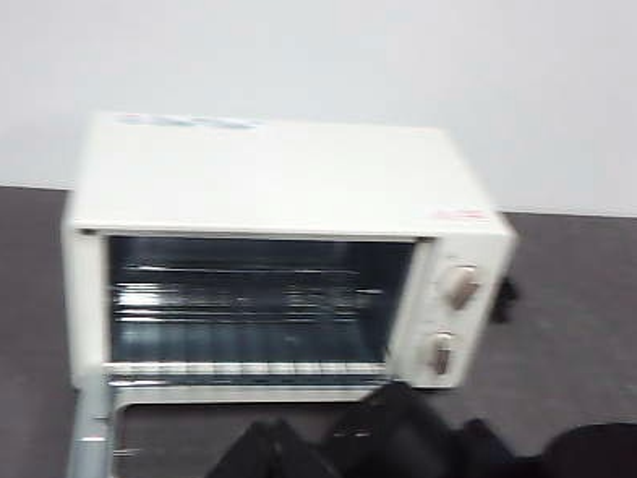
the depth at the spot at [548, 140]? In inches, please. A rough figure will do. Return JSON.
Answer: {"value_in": 41}
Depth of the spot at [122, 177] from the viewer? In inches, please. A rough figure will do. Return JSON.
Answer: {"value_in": 24}
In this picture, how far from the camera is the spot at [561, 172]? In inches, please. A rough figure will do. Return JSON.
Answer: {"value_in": 42}
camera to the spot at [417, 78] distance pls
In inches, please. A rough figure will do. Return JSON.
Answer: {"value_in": 38}
